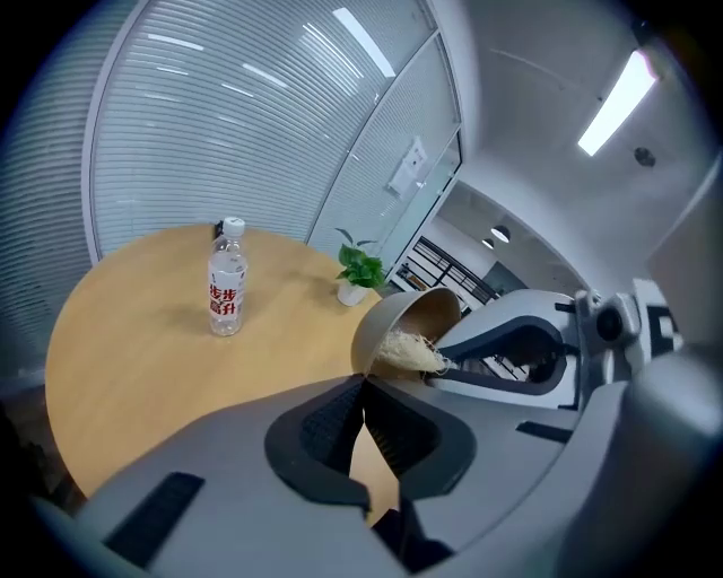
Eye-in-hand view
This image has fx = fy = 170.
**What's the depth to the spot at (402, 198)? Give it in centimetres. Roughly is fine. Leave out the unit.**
159

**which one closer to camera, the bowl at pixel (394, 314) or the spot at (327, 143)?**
bowl at pixel (394, 314)

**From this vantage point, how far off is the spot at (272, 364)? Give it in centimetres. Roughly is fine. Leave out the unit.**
30

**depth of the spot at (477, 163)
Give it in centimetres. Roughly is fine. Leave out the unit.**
203

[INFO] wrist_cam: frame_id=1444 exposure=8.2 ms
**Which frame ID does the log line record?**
The log line records frame ID 1444.

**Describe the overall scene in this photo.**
A gripper is working at a round wooden table in an indoor space with glass partitions and blinds. On the table are a clear drink bottle and a small green plant in a white pot, and a tan bowl-like container holding pale, stringy material is tipped on its side by the gripper. Bright lights hang overhead, and another area is visible beyond the partition.

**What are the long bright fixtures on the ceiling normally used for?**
They are normally used to light up the room.

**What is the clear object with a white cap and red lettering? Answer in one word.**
Bottle

